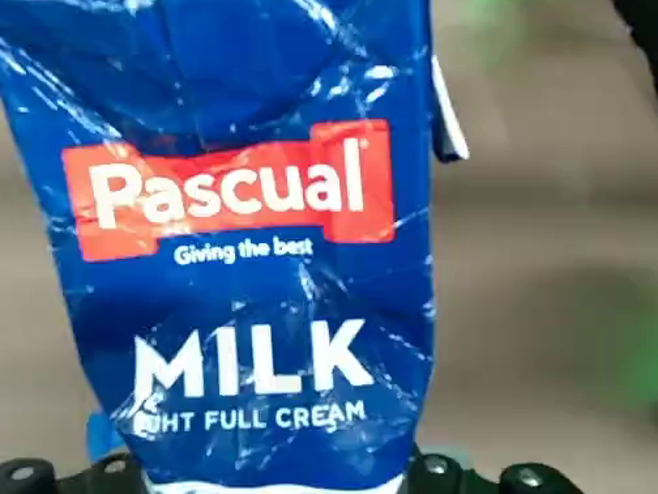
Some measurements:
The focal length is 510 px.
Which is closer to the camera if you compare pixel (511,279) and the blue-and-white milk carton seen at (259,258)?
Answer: blue-and-white milk carton seen at (259,258)
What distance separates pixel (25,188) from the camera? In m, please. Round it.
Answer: 0.61
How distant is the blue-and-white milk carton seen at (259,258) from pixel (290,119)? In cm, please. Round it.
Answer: 2
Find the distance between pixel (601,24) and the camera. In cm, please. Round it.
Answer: 97
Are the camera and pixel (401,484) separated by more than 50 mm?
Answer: yes
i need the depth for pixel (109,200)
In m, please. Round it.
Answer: 0.07
